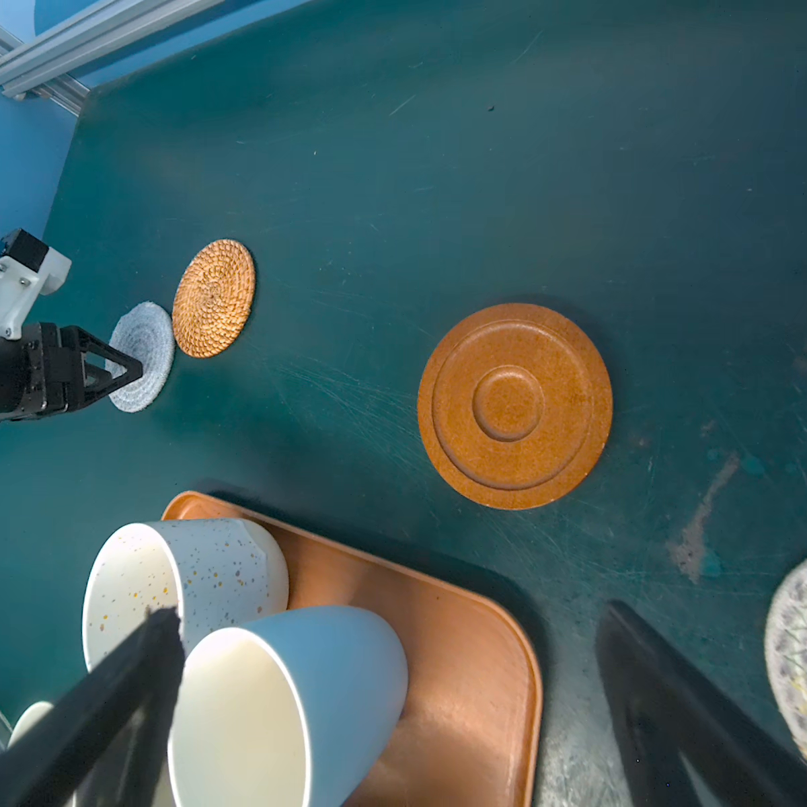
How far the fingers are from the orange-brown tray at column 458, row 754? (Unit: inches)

8.0 in.

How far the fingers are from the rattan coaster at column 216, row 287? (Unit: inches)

14.9 in.

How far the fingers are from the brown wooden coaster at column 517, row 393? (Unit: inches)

7.4 in.

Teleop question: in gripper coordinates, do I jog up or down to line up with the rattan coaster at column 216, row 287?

Down.

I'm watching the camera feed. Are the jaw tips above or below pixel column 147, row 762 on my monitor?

Above.

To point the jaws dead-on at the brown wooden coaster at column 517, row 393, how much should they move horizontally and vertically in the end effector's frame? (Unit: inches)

Right by 3.2 in, then down by 1.5 in.

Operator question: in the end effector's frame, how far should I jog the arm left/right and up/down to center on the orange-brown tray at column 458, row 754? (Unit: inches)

Right by 1.7 in, then down by 7.4 in.

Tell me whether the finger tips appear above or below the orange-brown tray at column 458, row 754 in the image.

Above.

